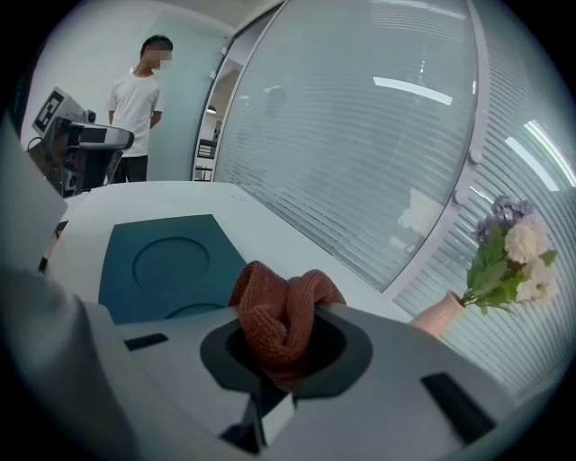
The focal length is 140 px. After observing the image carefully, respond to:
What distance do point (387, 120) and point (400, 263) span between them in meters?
0.360

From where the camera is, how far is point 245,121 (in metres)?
0.587

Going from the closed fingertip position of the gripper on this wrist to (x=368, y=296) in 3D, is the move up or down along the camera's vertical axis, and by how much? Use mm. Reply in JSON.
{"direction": "down", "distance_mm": 114}

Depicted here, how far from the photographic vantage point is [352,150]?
31.7 centimetres

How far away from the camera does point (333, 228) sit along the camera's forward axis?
392 millimetres

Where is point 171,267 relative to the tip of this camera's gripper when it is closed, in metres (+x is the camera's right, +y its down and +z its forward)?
(-0.113, -0.012, 0.004)

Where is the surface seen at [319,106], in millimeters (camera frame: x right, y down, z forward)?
(98, -388, 344)

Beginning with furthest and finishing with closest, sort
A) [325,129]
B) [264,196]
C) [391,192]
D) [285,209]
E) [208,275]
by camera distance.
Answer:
[264,196]
[285,209]
[325,129]
[391,192]
[208,275]

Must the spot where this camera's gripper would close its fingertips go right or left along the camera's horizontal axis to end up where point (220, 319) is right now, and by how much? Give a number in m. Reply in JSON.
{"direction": "left", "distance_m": 0.031}

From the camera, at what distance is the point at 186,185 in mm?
466

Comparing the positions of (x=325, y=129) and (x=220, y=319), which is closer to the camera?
(x=220, y=319)

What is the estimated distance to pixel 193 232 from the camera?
0.166 metres

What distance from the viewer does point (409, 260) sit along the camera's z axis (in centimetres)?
26.1

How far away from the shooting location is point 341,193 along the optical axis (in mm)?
359

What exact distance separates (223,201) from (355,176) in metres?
0.438

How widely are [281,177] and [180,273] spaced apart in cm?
45.5

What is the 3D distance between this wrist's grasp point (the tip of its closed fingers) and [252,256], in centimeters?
18.5

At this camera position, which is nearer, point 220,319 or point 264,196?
point 220,319

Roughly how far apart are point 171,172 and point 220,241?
1.878 metres

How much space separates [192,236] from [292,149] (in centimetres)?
42.5

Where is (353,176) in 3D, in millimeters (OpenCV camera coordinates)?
(170, -136, 330)

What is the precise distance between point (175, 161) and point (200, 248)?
1859 millimetres

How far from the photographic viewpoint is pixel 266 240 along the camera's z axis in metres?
0.346

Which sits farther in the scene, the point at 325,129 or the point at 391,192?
the point at 325,129

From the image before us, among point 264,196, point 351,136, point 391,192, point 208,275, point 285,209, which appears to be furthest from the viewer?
point 264,196

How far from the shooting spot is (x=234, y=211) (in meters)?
0.424

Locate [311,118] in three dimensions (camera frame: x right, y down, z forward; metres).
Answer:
(0.073, -0.358, 0.371)
